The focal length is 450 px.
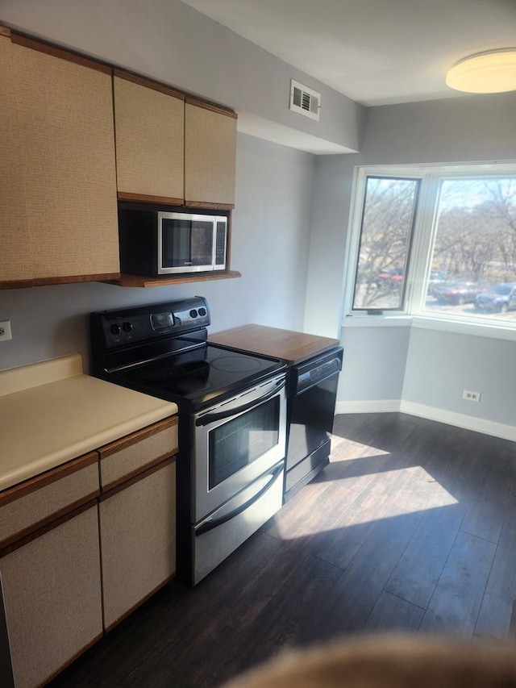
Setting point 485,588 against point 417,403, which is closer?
point 485,588

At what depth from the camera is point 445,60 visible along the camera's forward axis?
90.2 inches

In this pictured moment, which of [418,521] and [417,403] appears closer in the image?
[418,521]

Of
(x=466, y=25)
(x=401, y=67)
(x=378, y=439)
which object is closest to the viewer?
(x=466, y=25)

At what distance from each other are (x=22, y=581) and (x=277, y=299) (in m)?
2.55

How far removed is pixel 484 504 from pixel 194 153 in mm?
2590

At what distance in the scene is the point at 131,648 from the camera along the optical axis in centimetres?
172

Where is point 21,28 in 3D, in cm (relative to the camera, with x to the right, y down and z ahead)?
(-72, -96, 137)

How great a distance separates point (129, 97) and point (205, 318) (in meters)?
1.21

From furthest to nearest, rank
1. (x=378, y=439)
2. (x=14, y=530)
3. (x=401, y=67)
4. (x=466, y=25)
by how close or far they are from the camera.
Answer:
(x=378, y=439) > (x=401, y=67) > (x=466, y=25) > (x=14, y=530)

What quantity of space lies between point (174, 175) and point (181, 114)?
0.85ft

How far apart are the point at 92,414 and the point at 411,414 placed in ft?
10.3

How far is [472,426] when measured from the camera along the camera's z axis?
3764 mm

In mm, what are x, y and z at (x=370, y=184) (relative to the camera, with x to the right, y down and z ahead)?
(921, -1308, 3662)

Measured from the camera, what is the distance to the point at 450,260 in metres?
3.74

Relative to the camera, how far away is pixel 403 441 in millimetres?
3512

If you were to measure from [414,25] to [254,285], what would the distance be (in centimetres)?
173

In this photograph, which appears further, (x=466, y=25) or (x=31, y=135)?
(x=466, y=25)

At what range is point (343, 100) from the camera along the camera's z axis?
9.88 feet

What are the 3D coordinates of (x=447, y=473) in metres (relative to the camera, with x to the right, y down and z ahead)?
(1.31, 0.89, 3.08)

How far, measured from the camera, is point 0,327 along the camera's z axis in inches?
68.5

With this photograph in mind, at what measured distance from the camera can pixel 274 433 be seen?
237 centimetres

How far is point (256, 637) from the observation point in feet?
5.88
